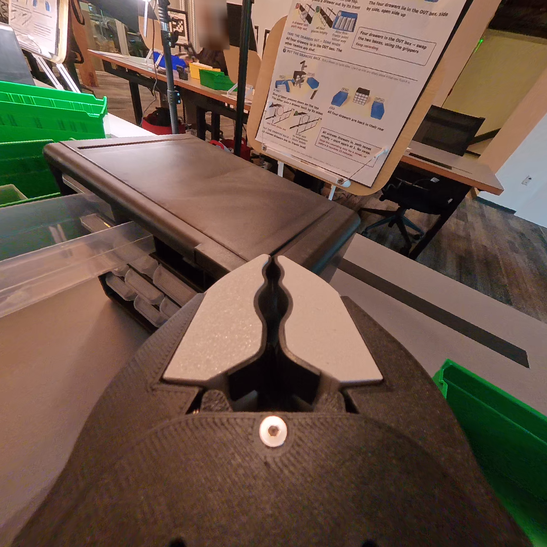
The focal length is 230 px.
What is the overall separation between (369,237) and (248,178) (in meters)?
2.114

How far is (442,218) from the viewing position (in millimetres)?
1692

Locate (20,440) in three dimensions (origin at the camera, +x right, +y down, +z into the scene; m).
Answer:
(-0.243, 0.159, 0.220)

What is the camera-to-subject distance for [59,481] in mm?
46

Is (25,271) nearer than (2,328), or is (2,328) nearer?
(25,271)

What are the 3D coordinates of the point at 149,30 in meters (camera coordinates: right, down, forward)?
(-1.283, -2.508, 2.367)

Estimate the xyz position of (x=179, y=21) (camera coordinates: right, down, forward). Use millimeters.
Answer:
(-1136, -3062, 2786)

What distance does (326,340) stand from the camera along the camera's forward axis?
0.249 ft

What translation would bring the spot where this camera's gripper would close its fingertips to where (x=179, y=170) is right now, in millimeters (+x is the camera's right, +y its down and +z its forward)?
(-88, -88, 70)

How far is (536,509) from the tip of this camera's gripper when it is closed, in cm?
42.8

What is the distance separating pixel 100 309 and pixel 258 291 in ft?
1.115

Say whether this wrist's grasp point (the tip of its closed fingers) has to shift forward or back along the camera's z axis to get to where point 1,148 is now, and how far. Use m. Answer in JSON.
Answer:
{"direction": "forward", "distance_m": 0.263}

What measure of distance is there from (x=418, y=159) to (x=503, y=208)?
3527 millimetres

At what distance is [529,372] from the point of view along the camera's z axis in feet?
1.347

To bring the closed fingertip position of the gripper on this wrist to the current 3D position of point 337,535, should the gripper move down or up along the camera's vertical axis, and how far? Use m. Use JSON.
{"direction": "down", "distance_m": 0.051}

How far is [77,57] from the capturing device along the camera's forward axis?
3.387m

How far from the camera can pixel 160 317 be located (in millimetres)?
273

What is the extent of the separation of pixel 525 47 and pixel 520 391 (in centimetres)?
680.2

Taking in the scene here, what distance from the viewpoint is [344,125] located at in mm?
437

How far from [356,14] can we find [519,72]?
649.6 centimetres

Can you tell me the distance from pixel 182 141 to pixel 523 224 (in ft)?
15.577

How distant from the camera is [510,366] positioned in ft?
1.349

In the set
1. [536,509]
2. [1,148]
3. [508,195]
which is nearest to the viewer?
[536,509]

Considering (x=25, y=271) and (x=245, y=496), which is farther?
(x=25, y=271)

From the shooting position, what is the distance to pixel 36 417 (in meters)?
0.234

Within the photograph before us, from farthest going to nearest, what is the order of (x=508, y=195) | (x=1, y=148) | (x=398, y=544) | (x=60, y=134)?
(x=508, y=195)
(x=60, y=134)
(x=1, y=148)
(x=398, y=544)
